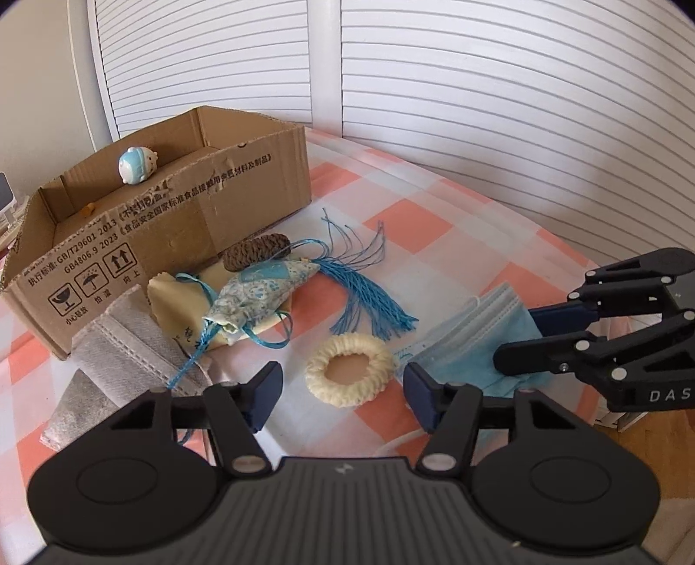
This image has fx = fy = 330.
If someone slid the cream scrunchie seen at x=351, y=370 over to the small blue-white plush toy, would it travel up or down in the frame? Up.
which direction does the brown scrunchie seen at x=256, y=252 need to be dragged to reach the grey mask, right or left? Left.
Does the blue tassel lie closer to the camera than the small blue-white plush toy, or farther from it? Closer.
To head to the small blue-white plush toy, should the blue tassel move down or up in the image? Up.
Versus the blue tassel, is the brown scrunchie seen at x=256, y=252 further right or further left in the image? Left.
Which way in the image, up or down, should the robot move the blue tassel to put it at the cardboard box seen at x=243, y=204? Up.
